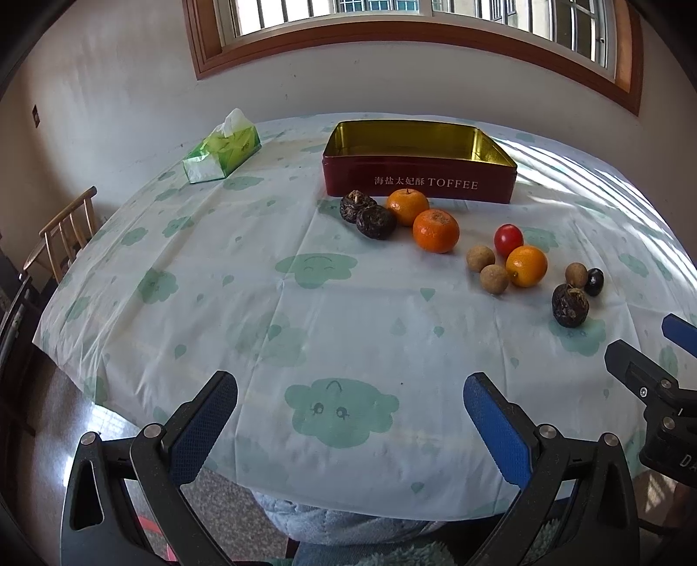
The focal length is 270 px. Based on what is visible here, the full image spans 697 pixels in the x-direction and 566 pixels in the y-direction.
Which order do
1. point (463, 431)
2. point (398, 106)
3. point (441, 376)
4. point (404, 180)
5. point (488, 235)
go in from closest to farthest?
point (463, 431) < point (441, 376) < point (488, 235) < point (404, 180) < point (398, 106)

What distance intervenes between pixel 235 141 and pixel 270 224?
25.4 cm

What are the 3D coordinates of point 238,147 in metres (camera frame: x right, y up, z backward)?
(-0.197, 0.257, -0.390)

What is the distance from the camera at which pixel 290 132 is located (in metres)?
0.52

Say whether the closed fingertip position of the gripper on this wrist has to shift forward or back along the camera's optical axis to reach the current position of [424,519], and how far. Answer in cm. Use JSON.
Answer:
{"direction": "back", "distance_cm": 2.3}

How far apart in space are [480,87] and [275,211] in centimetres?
71.4

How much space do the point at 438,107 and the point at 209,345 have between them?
0.81 m

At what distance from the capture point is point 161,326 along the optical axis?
0.20m

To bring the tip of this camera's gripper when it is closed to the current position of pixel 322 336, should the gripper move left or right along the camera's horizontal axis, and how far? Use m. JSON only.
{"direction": "left", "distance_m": 0.019}

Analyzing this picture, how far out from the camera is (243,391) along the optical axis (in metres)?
0.16

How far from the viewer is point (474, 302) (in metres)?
0.19

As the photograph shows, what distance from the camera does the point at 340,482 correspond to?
125 millimetres

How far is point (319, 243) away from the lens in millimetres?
252

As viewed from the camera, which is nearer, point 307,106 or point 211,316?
point 211,316

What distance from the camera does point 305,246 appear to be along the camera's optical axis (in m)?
0.25

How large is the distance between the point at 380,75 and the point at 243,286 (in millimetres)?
736

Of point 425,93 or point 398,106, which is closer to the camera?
point 425,93

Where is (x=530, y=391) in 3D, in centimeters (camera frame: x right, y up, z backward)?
(12.2, -6.5, -14.4)

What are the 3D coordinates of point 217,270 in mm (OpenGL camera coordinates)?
(-131, 24, -242)

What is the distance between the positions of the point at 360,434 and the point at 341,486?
0.04 meters

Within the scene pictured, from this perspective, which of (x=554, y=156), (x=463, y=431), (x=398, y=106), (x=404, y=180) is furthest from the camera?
(x=398, y=106)

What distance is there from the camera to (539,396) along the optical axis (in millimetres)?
140

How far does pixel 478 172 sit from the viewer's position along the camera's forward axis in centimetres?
25.8

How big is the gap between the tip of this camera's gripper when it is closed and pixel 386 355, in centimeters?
5.0

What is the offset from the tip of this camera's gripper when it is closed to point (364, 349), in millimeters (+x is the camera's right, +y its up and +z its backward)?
(10, -2, -48)

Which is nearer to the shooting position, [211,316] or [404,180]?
[211,316]

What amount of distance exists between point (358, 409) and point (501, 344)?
110mm
